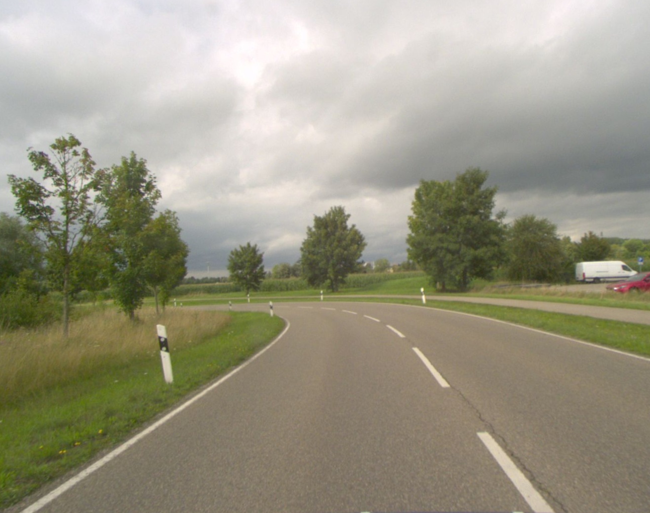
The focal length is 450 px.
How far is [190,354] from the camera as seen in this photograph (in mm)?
13399

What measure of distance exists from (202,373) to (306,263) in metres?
52.5

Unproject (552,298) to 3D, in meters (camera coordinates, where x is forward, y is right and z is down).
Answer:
(25.53, 13.65, 2.46)

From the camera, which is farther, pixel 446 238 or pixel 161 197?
pixel 446 238

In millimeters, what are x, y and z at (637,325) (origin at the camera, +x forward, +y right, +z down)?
(13250, 9929, 2148)

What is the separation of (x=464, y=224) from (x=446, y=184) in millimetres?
6554

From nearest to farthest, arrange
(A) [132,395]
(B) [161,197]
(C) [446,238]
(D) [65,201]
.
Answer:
(A) [132,395] < (D) [65,201] < (B) [161,197] < (C) [446,238]

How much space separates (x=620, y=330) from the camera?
1258cm

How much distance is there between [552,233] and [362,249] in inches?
880

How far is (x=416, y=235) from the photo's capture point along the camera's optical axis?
1609 inches

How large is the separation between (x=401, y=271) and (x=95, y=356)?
66.0 m

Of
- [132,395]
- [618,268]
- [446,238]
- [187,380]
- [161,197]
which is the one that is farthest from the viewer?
[618,268]

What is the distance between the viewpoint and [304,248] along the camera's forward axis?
5839cm

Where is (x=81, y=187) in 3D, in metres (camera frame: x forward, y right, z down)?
(14.87, -7.34, -2.06)

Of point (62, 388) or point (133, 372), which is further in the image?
point (133, 372)

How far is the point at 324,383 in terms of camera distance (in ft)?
25.0

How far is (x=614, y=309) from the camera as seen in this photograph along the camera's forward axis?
1768cm

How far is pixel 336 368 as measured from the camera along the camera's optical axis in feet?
29.3

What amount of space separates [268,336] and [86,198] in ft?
23.1

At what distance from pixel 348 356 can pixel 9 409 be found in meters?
6.17

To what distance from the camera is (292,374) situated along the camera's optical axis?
870 centimetres

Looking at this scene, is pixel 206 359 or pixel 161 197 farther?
pixel 161 197

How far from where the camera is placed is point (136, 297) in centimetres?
2048
